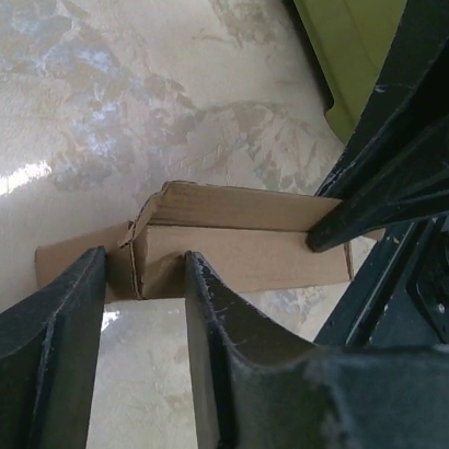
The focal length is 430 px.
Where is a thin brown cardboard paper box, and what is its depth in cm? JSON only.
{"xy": [246, 230], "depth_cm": 17.3}
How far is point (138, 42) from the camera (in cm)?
28.6
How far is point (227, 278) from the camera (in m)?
0.163
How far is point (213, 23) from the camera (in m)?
0.343
